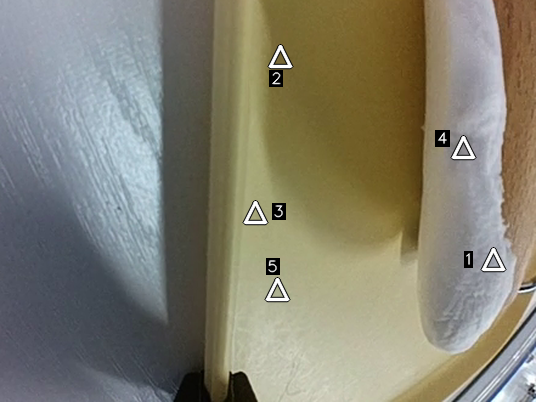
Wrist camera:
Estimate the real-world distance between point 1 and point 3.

6.1 cm.

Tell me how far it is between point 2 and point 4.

4.5 cm.

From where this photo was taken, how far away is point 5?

9.5 cm.

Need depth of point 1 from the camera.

9.2 cm.

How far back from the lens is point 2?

7.0 cm.

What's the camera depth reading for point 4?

8.3 cm.

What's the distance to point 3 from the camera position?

8.2 cm.

